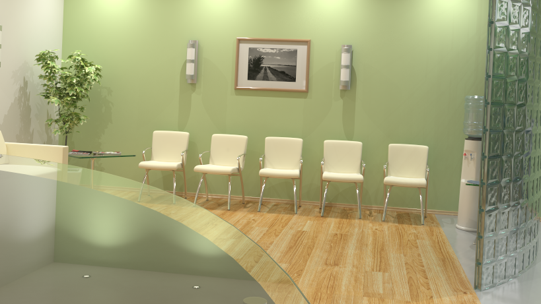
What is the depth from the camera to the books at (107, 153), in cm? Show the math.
Edges: (93, 152), (121, 152)
Physical size across the view ~ 34.0 cm
Size in pixels = 121 - 93 = 28 px
Focal length ~ 590 px
Depth = focal length * physical size / size in pixels = 590 * 34.0 / 28 = 716.4 cm
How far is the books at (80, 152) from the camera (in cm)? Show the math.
Edges: (69, 152), (92, 152)
Physical size across the view ~ 26.9 cm
Size in pixels = 92 - 69 = 23 px
Depth = focal length * physical size / size in pixels = 590 * 26.9 / 23 = 690.0 cm
